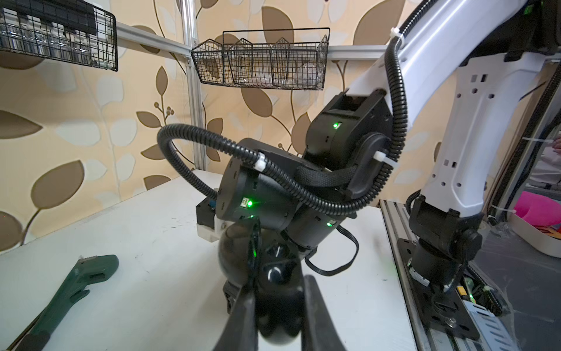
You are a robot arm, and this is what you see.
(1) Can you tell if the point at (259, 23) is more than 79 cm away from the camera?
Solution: No.
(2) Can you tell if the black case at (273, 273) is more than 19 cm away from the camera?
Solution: No.
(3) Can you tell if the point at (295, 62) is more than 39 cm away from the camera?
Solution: Yes.
